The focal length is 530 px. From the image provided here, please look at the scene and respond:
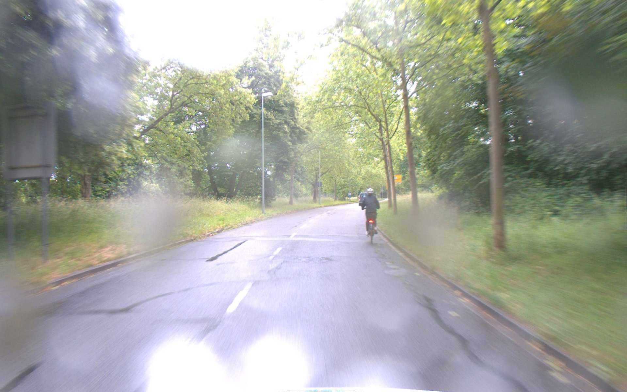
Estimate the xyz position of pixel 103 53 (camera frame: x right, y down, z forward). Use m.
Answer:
(-4.82, -2.98, 11.78)

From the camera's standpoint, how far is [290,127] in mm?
49675

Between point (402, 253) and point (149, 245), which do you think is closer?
point (402, 253)

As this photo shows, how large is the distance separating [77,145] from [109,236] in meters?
4.14

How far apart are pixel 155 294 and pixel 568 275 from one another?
680 cm

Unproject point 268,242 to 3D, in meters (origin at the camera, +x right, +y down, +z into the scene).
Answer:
(-1.70, 1.62, 17.89)

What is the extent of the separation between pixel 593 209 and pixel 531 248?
284 inches

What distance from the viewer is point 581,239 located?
1204 cm

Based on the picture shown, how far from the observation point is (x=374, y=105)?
37037 millimetres

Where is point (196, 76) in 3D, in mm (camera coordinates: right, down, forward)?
(-7379, -6713, 31832)

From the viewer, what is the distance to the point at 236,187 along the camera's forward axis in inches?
2099

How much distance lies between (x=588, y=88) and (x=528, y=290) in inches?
204

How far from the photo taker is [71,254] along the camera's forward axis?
39.6 feet

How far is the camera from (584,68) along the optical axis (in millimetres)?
9334

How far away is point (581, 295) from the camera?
7297 mm

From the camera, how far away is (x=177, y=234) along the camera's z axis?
65.4 ft

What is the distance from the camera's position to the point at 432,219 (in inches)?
854

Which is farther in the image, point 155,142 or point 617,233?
point 155,142

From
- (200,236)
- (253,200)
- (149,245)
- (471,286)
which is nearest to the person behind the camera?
(471,286)

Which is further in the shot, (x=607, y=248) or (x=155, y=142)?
(x=155, y=142)

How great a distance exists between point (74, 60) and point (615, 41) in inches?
385

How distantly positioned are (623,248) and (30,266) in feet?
38.3

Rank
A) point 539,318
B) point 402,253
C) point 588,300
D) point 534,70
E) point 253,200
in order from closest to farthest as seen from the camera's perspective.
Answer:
point 539,318, point 588,300, point 534,70, point 402,253, point 253,200
